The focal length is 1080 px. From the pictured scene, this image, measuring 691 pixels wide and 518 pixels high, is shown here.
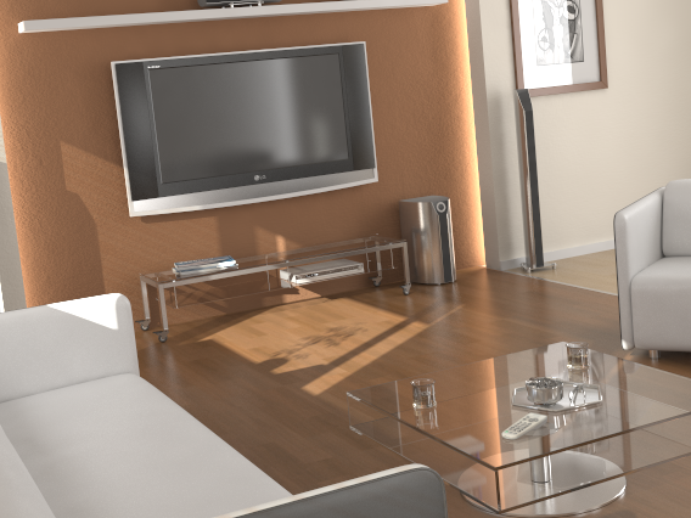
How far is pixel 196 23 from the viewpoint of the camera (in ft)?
20.6

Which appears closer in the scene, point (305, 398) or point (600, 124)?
point (305, 398)

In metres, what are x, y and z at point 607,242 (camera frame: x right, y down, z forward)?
(1.81, -0.11, 7.42)

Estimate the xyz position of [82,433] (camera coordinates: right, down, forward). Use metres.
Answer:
(-0.78, 0.52, 3.22)

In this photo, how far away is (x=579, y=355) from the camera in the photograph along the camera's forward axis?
364 centimetres

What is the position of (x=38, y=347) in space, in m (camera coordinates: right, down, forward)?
(-1.06, 0.30, 3.74)

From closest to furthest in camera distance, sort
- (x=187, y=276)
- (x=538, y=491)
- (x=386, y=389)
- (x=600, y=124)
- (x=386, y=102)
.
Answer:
(x=538, y=491), (x=386, y=389), (x=187, y=276), (x=386, y=102), (x=600, y=124)

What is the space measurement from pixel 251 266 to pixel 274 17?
5.08 ft

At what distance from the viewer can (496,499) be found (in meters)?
2.86

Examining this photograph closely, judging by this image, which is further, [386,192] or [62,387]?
[386,192]

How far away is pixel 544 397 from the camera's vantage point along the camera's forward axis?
3265mm

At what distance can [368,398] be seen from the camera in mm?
3554

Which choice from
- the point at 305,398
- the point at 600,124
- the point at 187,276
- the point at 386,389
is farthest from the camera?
the point at 600,124

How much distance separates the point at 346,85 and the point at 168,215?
1.36 m

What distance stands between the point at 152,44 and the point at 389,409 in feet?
11.4

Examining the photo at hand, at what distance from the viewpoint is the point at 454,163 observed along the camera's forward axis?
23.4 feet

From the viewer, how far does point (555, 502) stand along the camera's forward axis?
10.8 ft

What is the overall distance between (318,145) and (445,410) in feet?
11.4

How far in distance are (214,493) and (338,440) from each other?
4.85ft

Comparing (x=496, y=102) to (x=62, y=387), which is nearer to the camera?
(x=62, y=387)

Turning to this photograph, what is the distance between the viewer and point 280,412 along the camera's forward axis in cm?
449

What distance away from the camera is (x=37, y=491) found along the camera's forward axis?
6.69 ft

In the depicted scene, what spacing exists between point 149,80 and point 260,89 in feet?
2.23
